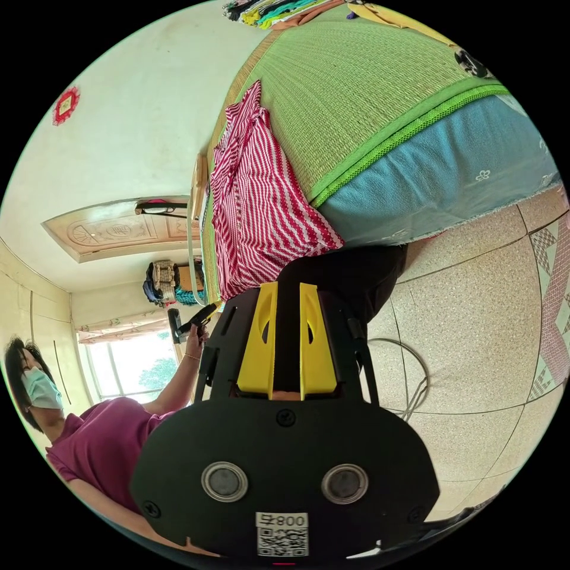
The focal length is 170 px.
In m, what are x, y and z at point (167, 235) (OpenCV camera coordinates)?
(-1.465, -0.693, 1.715)

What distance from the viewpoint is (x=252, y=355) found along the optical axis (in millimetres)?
71

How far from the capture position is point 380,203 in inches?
6.15

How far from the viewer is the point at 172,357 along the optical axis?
8.481 feet

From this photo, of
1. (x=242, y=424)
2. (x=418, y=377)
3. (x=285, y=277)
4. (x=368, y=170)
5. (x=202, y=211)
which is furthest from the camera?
(x=202, y=211)

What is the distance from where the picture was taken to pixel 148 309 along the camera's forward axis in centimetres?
239.1

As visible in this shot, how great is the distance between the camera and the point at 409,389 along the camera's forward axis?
0.551 meters

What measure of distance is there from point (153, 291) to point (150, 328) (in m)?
0.954

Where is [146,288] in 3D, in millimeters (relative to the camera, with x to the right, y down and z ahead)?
(-1945, -38, 1888)

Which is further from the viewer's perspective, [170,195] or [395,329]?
[170,195]

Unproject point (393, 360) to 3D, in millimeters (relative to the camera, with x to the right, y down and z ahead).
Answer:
(503, 318, 633)

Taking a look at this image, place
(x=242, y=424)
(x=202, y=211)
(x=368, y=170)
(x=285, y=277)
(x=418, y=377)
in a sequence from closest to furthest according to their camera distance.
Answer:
(x=242, y=424) → (x=368, y=170) → (x=285, y=277) → (x=418, y=377) → (x=202, y=211)

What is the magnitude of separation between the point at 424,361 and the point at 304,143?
80.8 cm

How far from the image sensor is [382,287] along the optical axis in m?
0.261

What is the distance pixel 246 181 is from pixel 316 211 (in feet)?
0.937

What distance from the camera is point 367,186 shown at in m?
0.143

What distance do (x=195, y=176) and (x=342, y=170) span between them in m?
1.156

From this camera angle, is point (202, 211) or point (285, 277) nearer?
point (285, 277)

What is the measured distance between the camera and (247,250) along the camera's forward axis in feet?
1.169

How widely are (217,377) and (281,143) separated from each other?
340mm

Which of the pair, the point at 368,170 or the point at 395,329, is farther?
the point at 395,329

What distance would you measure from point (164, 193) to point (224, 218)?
105.9 cm

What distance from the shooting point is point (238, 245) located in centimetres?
39.5
